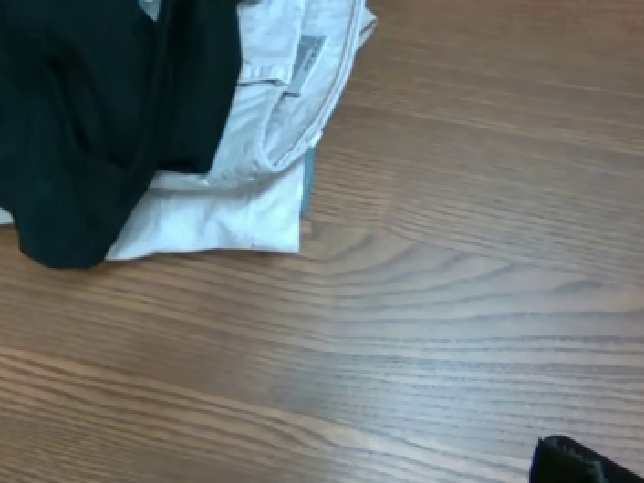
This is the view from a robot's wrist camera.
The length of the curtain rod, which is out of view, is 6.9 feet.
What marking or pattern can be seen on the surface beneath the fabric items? The surface shows a flowing wood grain pattern.
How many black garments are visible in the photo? One
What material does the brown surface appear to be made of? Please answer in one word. Wood
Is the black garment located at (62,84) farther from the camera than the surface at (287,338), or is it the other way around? The surface at (287,338).
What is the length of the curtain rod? The curtain rod is 6.9 feet long.
